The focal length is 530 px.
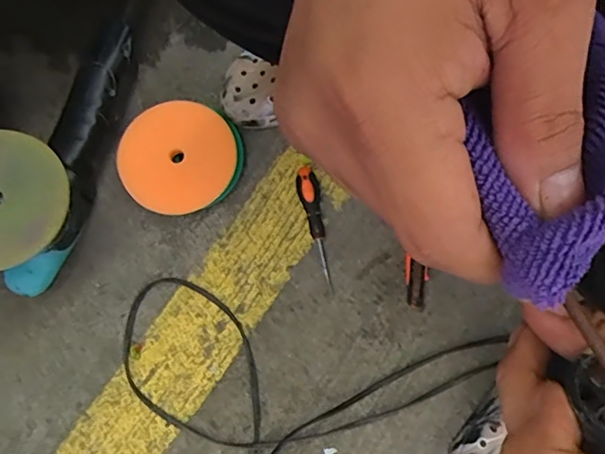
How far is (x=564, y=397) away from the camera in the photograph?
14.9 cm

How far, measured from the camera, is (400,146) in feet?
0.40

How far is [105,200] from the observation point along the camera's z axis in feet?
2.22

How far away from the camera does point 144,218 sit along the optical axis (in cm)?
67.9

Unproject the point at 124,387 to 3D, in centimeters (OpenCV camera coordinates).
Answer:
(-21.2, 19.1, 64.0)

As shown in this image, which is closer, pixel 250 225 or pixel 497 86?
pixel 497 86

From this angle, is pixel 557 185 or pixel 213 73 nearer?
pixel 557 185

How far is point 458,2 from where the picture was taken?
0.390 ft

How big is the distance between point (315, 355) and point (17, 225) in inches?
14.09

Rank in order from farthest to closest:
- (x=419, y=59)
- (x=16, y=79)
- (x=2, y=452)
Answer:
(x=16, y=79), (x=2, y=452), (x=419, y=59)

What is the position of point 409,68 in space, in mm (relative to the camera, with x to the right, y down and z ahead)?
(24, -36, 119)

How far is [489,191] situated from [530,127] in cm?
1.8

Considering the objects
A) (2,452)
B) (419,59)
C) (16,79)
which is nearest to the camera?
(419,59)

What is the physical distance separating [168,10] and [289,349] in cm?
47.5

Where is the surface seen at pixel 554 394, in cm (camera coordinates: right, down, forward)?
(7.2, 4.8, 15.1)

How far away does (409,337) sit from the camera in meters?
0.66

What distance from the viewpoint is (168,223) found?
67.8 centimetres

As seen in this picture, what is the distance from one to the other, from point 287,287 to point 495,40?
55.8 cm

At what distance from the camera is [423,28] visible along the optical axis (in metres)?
0.12

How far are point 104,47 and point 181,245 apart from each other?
0.833 ft

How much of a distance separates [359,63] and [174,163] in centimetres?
55.9

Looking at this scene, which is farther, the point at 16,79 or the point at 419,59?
the point at 16,79

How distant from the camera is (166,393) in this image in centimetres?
64.1
